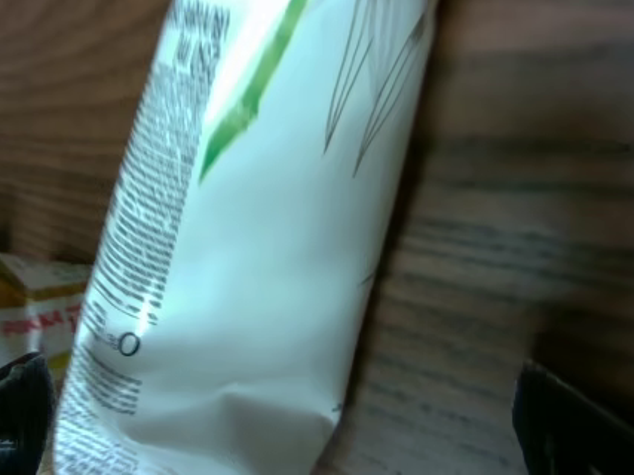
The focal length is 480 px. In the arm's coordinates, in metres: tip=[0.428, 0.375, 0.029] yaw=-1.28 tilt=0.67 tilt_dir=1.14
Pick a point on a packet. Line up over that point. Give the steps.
Packet: pixel (253, 199)
Spot straight below the gripper: (296, 371)
Error right in the picture ≈ -0.001 m
Error up in the picture ≈ 0.036 m
Picture right, in the arm's axes = (cos(yaw), sin(yaw)) = (cos(-1.28), sin(-1.28)) = (0.287, -0.958)
Picture up, in the arm's axes = (-sin(yaw), cos(yaw)) = (0.958, 0.287)
Move = error right × picture right + error up × picture up = -0.001 × (0.287, -0.958) + 0.036 × (0.958, 0.287) = (0.034, 0.011) m
New position = tip + move = (0.428, 0.375) + (0.034, 0.011) = (0.462, 0.386) m
Distance to move = √(0.034² + 0.011²) = 0.036 m
Already lined up (within 0.02 m)? 0.036 ≥ 0.02, so no
